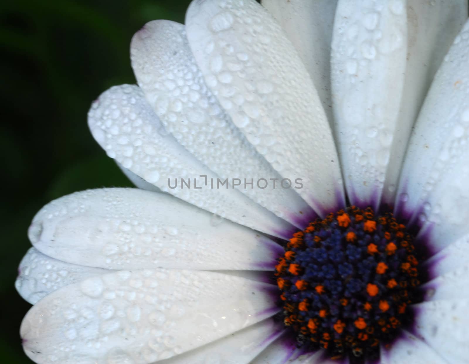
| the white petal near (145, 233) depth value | 8 centimeters |
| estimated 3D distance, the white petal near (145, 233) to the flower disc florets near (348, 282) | 2 centimeters |
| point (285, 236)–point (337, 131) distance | 1 centimeter |
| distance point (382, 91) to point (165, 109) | 2 centimeters |
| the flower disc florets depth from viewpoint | 7 centimeters |
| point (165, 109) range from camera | 8 centimeters |
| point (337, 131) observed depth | 8 centimeters |
